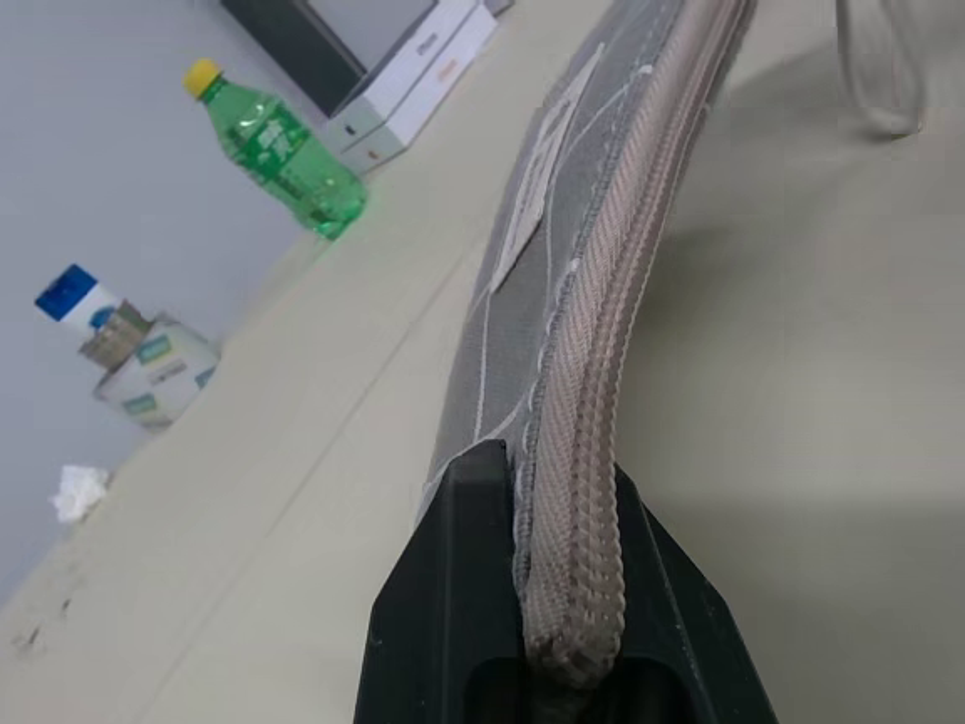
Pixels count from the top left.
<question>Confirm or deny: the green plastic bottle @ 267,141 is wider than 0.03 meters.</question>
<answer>yes</answer>
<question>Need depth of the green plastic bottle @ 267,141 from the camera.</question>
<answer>Roughly 19 inches.</answer>
